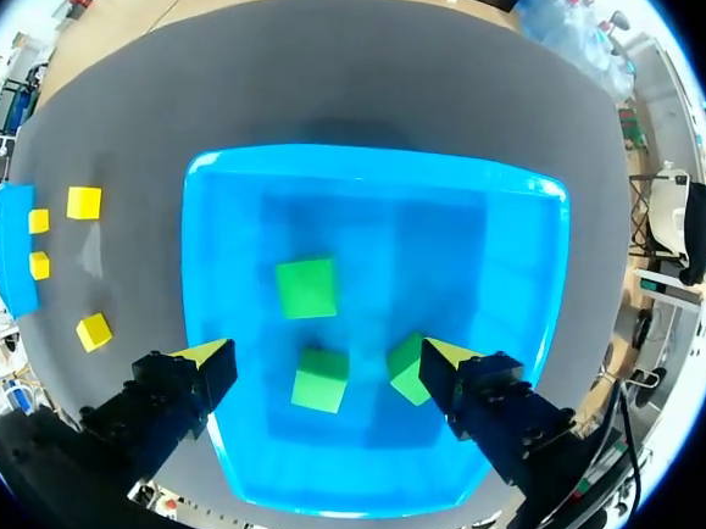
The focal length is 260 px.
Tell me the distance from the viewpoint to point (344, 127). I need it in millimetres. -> 147
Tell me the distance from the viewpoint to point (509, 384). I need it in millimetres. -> 65
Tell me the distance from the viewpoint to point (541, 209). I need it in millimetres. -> 93
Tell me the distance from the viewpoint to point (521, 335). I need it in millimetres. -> 110
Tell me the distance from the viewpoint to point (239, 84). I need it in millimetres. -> 142
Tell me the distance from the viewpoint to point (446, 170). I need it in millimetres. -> 82
